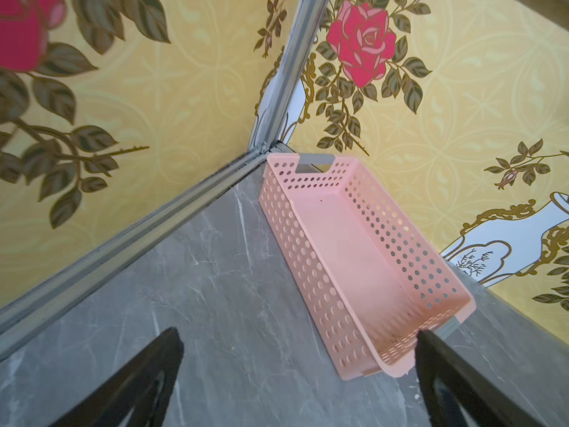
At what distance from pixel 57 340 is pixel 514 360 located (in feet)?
2.028

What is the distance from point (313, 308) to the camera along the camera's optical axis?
0.302 metres

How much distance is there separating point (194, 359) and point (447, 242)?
0.528m

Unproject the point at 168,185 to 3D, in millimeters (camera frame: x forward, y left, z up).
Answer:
(370, 175, 40)

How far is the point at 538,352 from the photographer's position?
0.423 metres

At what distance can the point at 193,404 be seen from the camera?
0.221 metres

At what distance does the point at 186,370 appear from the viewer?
235 millimetres

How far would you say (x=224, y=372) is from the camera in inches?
9.59

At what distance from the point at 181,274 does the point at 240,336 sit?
0.097 meters

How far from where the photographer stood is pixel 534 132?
0.368 metres

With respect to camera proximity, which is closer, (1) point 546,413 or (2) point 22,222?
(2) point 22,222

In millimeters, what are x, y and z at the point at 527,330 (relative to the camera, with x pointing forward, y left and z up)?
(451, -473, -212)

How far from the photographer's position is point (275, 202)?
0.353 m

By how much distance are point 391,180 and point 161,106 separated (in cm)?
44.0

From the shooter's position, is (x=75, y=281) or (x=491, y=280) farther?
(x=491, y=280)

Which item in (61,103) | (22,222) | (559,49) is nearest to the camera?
(61,103)

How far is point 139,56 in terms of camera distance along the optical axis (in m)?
0.221
